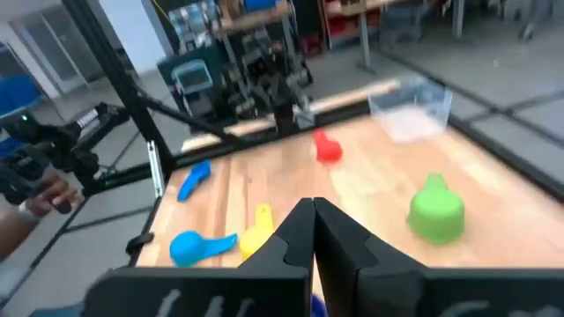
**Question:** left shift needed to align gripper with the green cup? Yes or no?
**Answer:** no

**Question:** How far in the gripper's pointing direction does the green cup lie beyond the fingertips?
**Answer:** 25.6 cm

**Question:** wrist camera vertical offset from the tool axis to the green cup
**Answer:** 16.5 cm down

